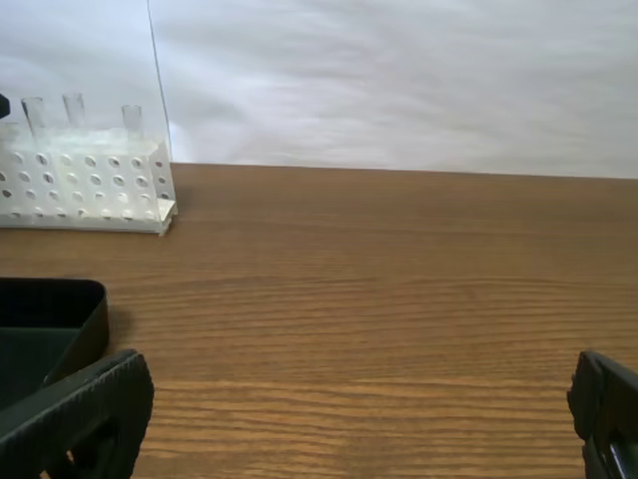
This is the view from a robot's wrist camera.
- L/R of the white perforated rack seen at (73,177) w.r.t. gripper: left
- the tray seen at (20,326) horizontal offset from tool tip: 26.8 cm left
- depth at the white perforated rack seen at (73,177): 41.8 cm
